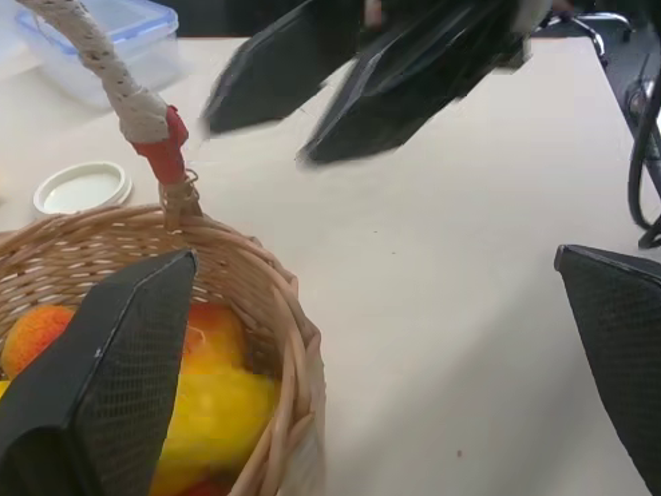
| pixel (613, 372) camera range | 9 centimeters |
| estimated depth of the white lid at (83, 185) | 49 centimeters |
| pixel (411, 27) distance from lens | 14 centimeters |
